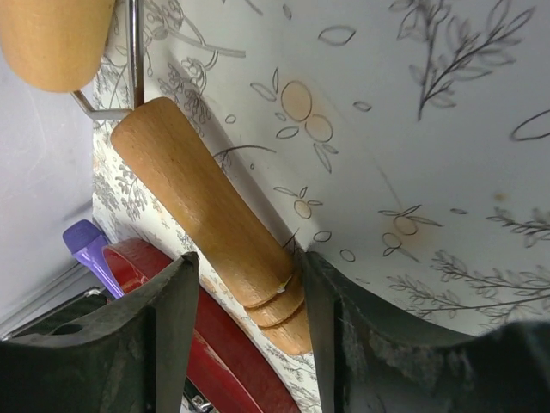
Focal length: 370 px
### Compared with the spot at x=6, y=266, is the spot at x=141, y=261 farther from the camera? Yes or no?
no

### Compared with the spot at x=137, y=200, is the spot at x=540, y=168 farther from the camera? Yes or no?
no

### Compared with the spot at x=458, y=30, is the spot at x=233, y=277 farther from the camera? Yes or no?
yes

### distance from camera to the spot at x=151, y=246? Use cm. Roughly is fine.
32

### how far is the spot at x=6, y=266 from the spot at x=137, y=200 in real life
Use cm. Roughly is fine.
27

